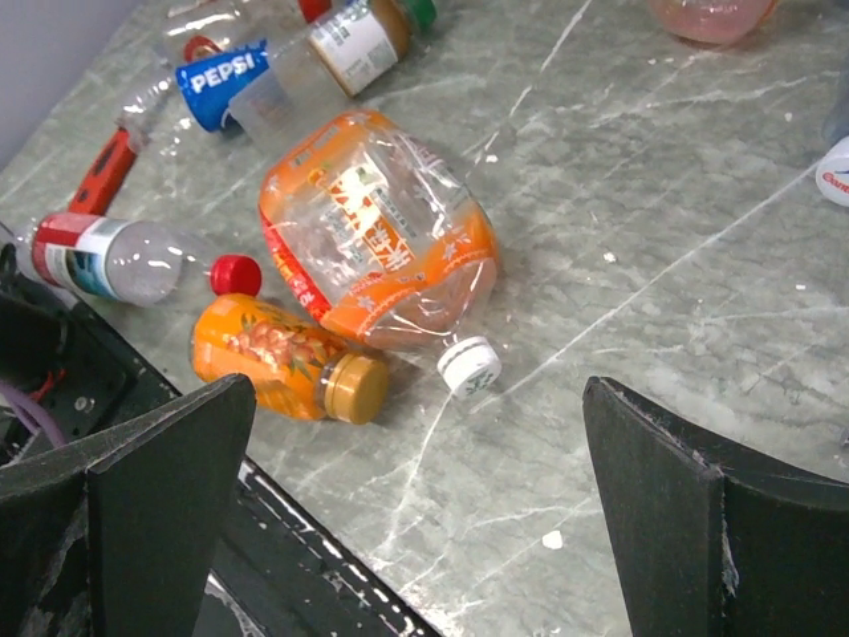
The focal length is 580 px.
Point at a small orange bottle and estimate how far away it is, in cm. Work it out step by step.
Position in the image: (319, 381)
Endpoints: (195, 324), (380, 405)
Size in pixels = √((380 - 195)² + (405 - 324)²) = 202 px
Real size ≈ 12.0 cm
Distance = focal length × real size / size in pixels = 580 × 12.0 / 202 = 34.5 cm
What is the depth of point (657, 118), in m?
0.36
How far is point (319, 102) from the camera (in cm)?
44.0
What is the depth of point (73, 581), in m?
0.08
